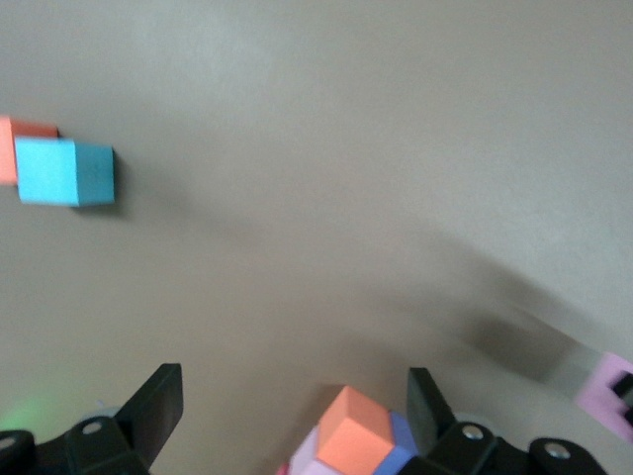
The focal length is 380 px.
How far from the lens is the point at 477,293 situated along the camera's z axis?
16.48 inches

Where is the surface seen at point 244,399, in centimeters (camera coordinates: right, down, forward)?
(-9.0, 19.0, 46.1)

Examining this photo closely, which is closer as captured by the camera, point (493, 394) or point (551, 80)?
point (551, 80)

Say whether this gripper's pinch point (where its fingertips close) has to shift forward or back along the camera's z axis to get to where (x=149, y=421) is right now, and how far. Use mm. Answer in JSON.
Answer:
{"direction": "back", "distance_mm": 41}

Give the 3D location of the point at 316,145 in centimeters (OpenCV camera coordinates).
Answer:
(-0.4, -10.1, 40.2)

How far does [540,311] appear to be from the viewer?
1.368ft

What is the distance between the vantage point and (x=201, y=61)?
0.395m

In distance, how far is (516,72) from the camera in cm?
37.7

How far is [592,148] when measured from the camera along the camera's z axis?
385 millimetres

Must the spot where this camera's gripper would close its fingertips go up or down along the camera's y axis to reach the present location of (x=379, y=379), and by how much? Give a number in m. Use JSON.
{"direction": "down", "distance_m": 0.098}

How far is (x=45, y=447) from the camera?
0.103 meters

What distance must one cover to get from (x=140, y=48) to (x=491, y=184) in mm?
392

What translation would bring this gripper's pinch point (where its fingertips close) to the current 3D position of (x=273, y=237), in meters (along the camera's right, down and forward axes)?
(-0.040, -0.066, 0.259)

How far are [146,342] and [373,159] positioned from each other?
0.339m

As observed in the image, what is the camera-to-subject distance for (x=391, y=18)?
37.6 centimetres

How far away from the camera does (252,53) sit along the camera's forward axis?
0.391 metres

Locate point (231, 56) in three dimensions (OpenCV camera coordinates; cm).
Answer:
(-9.0, -19.0, 39.2)

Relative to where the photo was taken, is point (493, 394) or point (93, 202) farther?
point (493, 394)

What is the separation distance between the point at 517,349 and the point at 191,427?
1.310 feet

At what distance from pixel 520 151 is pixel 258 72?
0.281 meters

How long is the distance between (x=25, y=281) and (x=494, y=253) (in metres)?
0.541

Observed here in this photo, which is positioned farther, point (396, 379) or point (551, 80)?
point (396, 379)

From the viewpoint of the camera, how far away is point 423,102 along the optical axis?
388 millimetres

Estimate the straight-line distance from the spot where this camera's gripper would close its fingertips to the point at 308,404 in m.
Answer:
0.320

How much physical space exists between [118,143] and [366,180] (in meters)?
0.273
